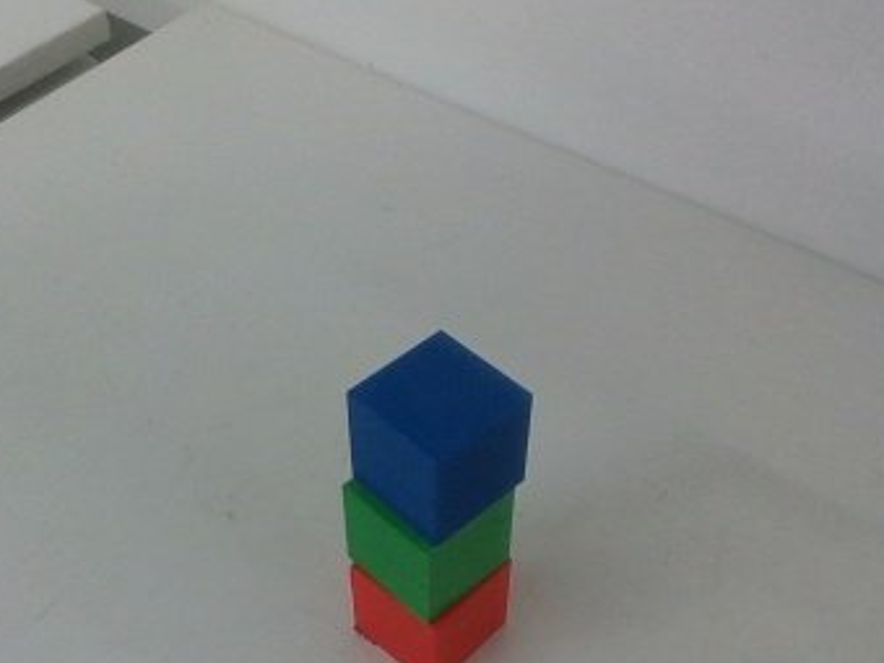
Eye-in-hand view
Which of the blue cube at (440, 412) or the green cube at (430, 573) has the larger y coordinate if y increases downward in the image?
Answer:
The green cube
If the robot collected items in top-down order as shown in the photo, which of the blue cube at (440, 412) or the green cube at (430, 573) would be collected earlier?
Answer:
The blue cube
